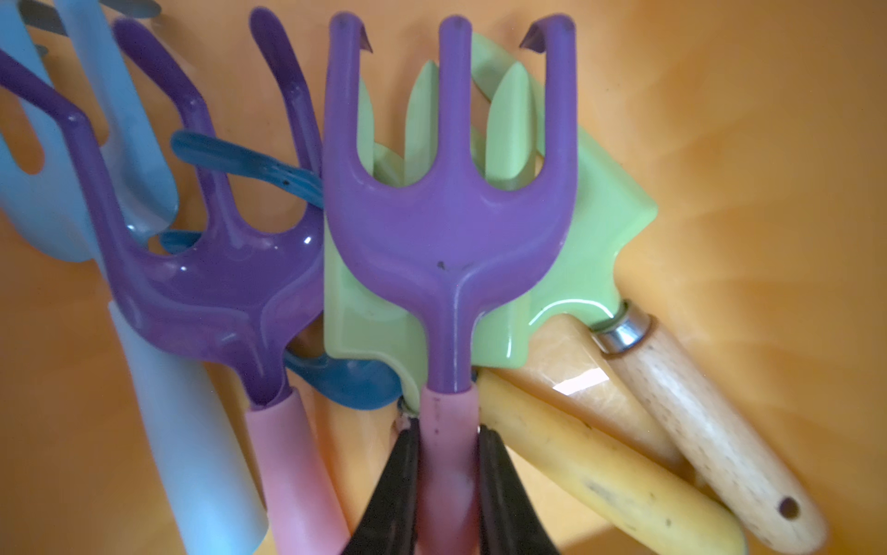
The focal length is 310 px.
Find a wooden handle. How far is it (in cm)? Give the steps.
Pixel: (759, 488)
Edges: (695, 467), (747, 422)
Span in pixels = √((747 - 695)² + (467 - 422)²) = 69 px
Physical span ≈ 2.1 cm
Depth = focal length × physical span / span in pixels = 310 × 2.1 / 69 = 9.4 cm
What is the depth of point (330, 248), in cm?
9.6
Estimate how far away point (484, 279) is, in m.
0.08
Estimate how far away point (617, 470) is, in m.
0.10
